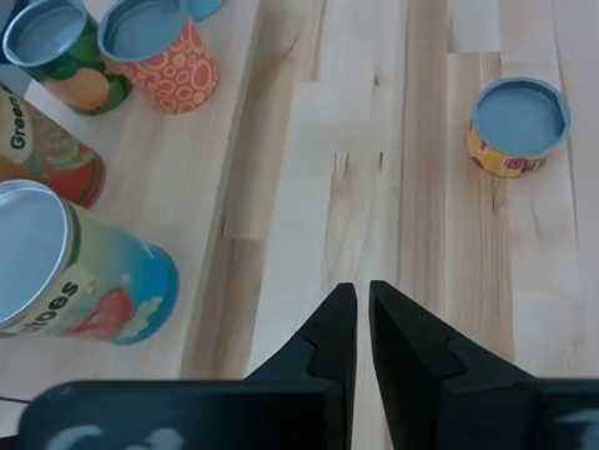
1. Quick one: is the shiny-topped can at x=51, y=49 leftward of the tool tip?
Yes.
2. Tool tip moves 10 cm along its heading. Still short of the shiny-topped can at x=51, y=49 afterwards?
Yes.
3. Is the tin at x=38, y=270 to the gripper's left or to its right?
left
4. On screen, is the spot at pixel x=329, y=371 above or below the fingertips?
Below.
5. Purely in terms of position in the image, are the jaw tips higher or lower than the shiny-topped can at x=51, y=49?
Lower.
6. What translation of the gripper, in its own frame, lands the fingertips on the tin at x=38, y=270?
Left by 13.5 cm, then down by 2.2 cm, then forward by 6.2 cm.
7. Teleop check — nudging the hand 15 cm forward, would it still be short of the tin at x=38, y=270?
No.
